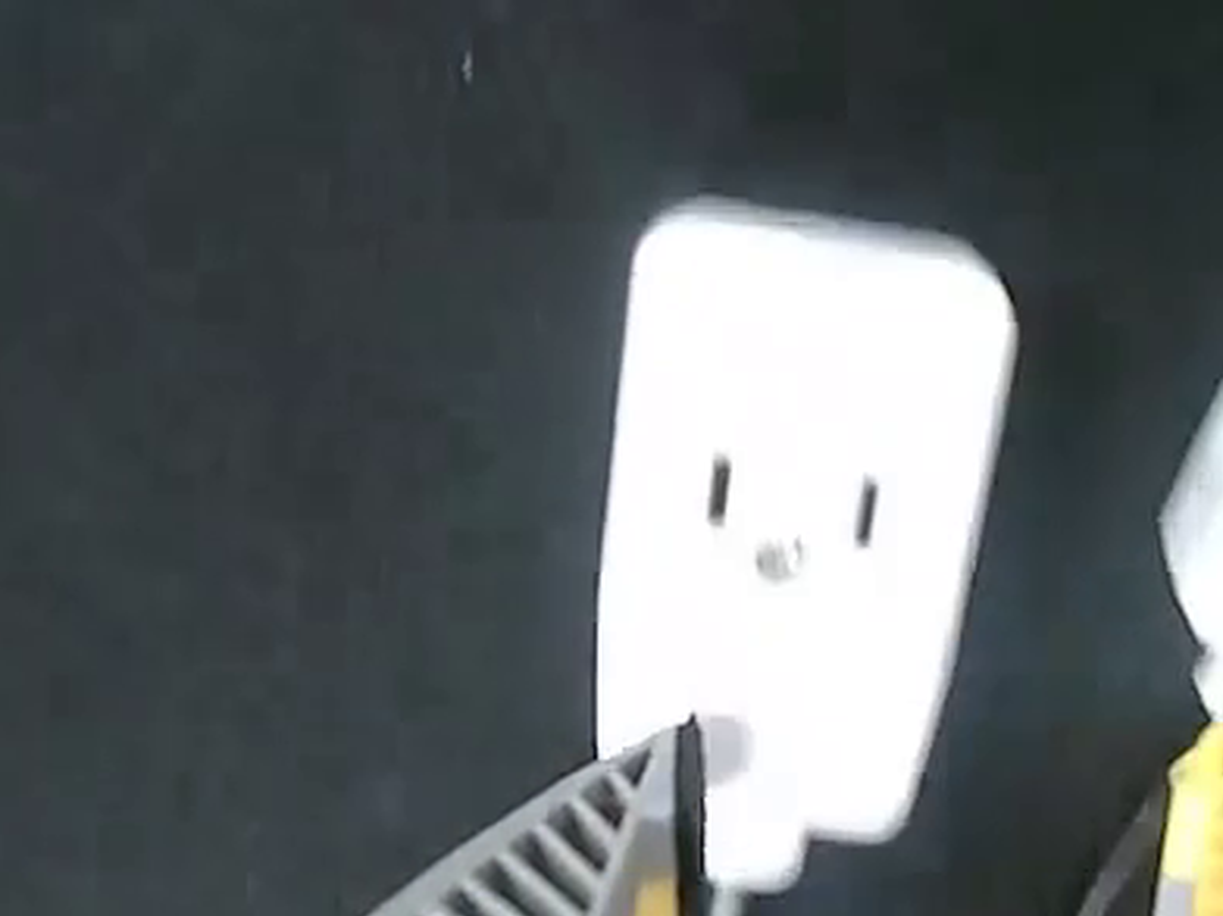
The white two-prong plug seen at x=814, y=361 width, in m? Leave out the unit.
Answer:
0.032
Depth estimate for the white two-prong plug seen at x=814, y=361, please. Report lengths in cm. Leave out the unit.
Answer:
11.8
